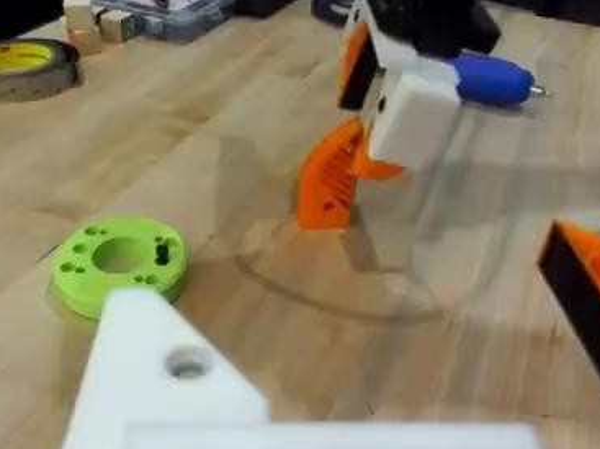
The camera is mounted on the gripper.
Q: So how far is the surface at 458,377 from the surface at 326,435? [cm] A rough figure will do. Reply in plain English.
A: My estimate is 29 cm.
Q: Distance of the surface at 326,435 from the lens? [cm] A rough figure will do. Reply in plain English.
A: The depth is 9 cm.
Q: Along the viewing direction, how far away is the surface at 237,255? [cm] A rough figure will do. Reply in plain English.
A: It's about 43 cm away.
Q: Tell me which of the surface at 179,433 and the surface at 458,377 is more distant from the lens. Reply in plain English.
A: The surface at 458,377 is the more distant one.
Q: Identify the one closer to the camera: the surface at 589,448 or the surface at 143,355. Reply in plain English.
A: That would be the surface at 143,355.
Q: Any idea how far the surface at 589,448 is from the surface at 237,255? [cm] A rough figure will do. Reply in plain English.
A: approx 24 cm
